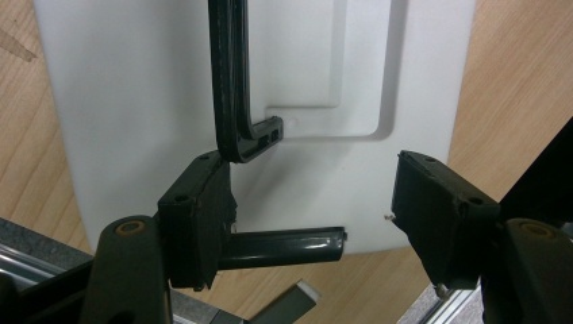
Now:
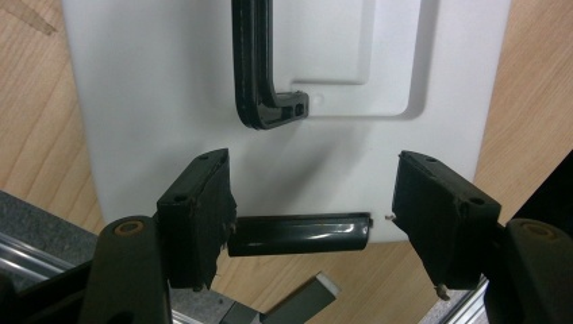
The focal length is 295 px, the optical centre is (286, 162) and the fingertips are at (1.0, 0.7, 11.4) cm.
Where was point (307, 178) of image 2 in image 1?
[285, 196]
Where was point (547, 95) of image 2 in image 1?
[511, 110]
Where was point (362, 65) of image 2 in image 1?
[334, 89]
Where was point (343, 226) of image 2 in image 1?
[320, 239]
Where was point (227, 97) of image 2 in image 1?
[208, 126]
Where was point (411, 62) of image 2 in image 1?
[380, 85]
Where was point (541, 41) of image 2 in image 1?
[503, 61]
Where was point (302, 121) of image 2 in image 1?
[278, 145]
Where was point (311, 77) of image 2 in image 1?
[285, 103]
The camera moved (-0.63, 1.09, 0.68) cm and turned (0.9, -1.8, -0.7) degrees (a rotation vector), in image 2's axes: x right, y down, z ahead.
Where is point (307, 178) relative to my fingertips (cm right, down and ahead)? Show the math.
In image 1: (285, 196)
Lens distortion: small
Without the rotation = (285, 196) rotated by (-0.9, 1.8, 0.7) degrees = (294, 201)
Parallax in y = 201 - 178 = 23 px
Pixels from centre = 201 - 162 = 39 px
Depth = (focal length * move down - pixels from centre * move ahead) / parallax = (295 * 1.09 - 39 * 0.68) / 23 = (321.55 - 26.52) / 23 = 295.03 / 23 = 12.8 cm
Right of the camera = (x - centre x) * depth / focal length = (307 - 286) * 12.8 / 295 = 0.9 cm
Down from the camera = (y - centre y) * depth / focal length = (178 - 162) * 12.8 / 295 = 0.7 cm
From the fingertips = (right, down, depth) - fingertips = (0.9, 0.7, 12.8) - (1.0, 0.7, 11.4) = (-0.1, 0.0, 1.4) cm
Would closing now pinch that exact spot? maybe
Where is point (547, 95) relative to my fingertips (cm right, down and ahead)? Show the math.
In image 1: (511, 110)
Lens distortion: small
Without the rotation = (511, 110) rotated by (-0.9, 1.8, 0.7) degrees = (526, 116)
Parallax in x = 526 - 547 = -21 px
Pixels from centre = 526 - 286 = 240 px
Depth = (focal length * move right - pixels from centre * move ahead) / parallax = (295 * (-0.63) - 240 * 0.68) / (-21) = (-185.85 - 163.2) / (-21) = -349.05 / (-21) = 16.6 cm
Right of the camera ≈ 14.9 cm
Down from the camera ≈ -3.8 cm
From the fingertips = (right, down, depth) - fingertips = (14.9, -3.8, 16.6) - (1.0, 0.7, 11.4) = (13.9, -4.5, 5.2) cm
Would closing now pinch that exact spot? no
